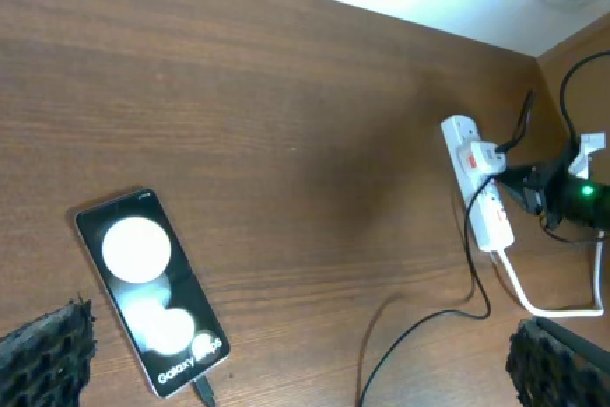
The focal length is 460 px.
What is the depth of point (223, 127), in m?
0.486
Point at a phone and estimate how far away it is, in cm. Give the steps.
Position in the image: (172, 325)
Endpoints: (113, 201), (195, 377)
Apparent span = sqrt((195 - 113)^2 + (377 - 201)^2) = 194 px
Actual span ≈ 16.3 cm
Distance from the camera = focal length * actual span / apparent span = 460 * 16.3 / 194 = 38.6 cm
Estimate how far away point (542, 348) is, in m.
0.089
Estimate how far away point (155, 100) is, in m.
0.454
